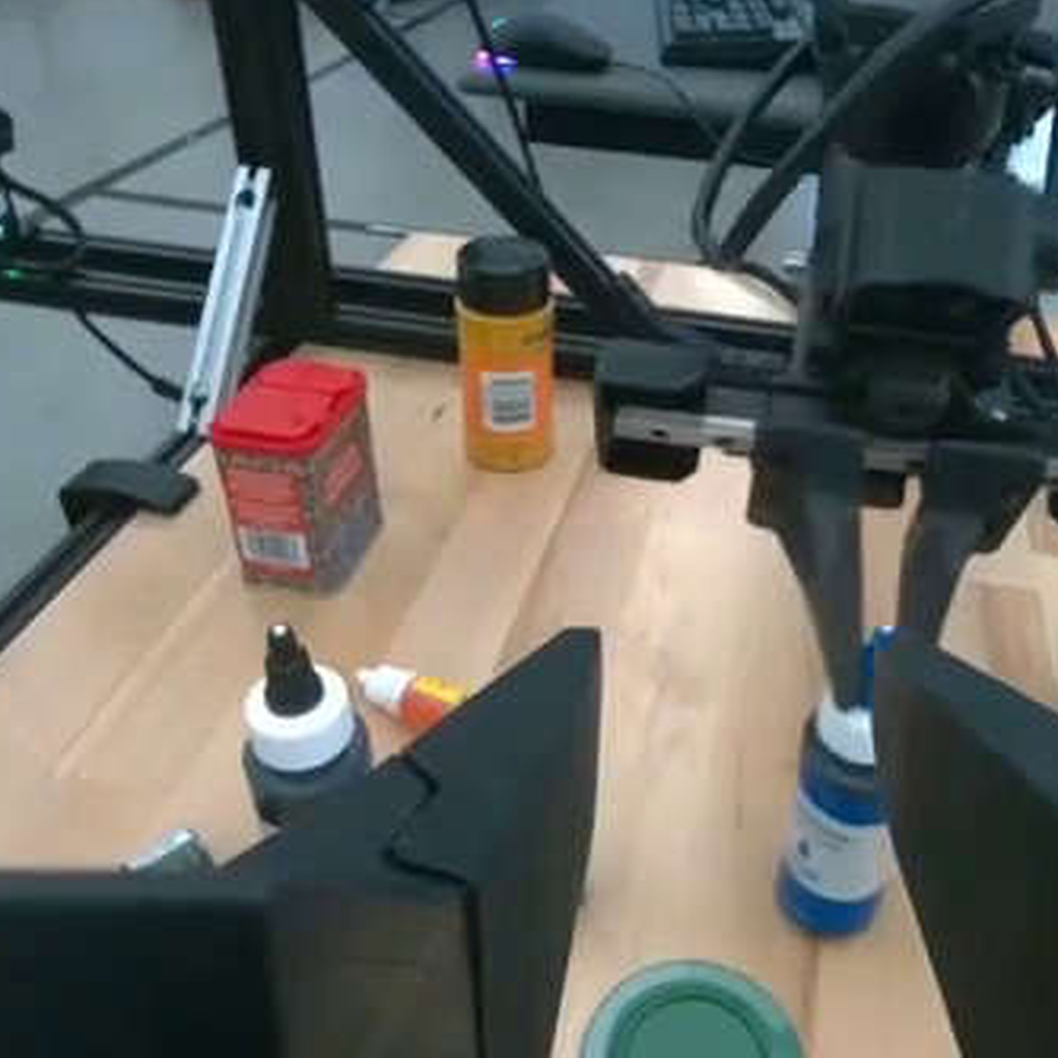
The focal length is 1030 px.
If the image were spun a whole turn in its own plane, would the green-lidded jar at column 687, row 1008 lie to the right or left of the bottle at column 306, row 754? right
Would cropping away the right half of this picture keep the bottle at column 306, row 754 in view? yes
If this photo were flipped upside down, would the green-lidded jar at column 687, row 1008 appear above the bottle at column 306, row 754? yes
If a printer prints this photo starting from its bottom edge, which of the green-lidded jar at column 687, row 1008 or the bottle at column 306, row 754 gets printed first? the green-lidded jar
